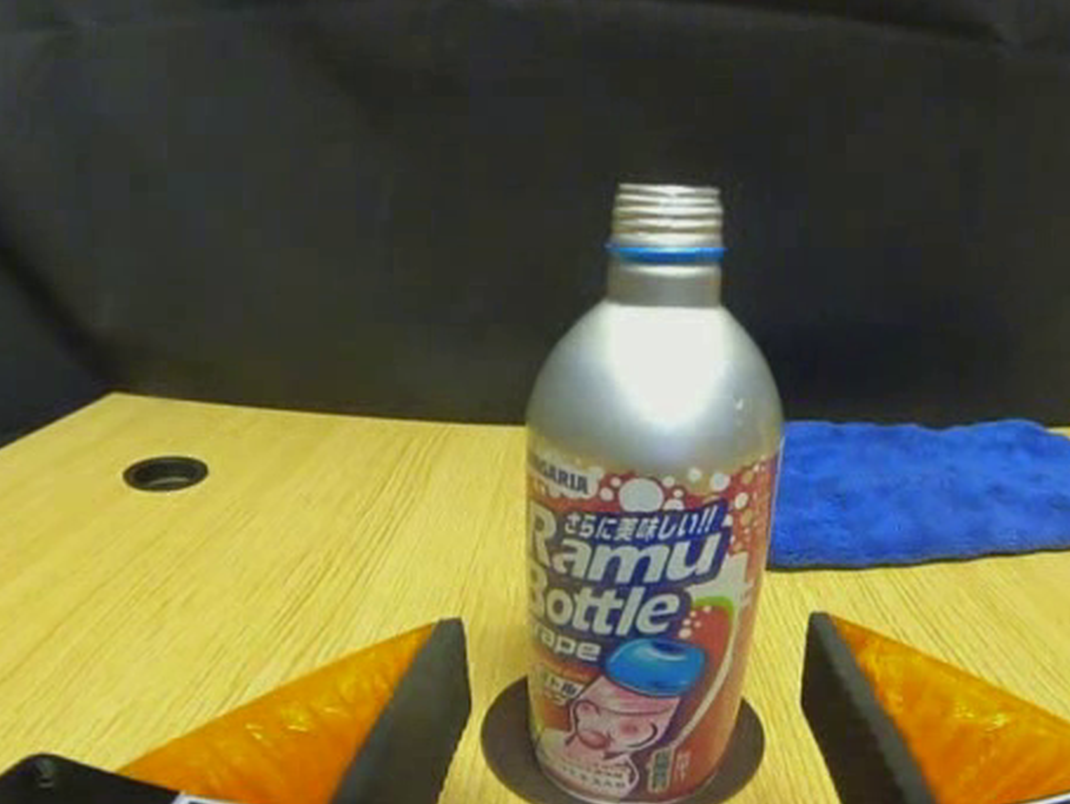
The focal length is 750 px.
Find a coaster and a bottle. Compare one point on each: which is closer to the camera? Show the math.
Coaster: pixel (519, 769), depth ≈ 19.4 cm
Bottle: pixel (649, 541), depth ≈ 15.7 cm
Comparison: 15.7 < 19.4
Closer: bottle
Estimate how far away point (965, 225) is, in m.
0.482
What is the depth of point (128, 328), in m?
0.493
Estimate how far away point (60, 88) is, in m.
0.429
